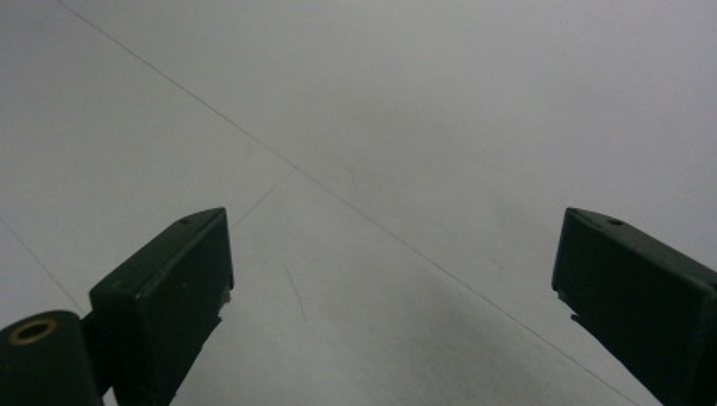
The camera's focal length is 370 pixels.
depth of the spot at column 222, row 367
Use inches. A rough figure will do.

5

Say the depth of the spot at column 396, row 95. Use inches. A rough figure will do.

7

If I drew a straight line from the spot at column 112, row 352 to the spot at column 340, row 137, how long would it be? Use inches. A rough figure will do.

5

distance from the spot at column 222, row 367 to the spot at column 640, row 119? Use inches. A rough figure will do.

8

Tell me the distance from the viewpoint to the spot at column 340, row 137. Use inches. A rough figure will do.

7

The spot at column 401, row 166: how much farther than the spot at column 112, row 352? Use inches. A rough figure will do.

4

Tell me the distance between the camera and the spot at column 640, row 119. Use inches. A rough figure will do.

7

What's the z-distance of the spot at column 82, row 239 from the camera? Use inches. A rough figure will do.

6

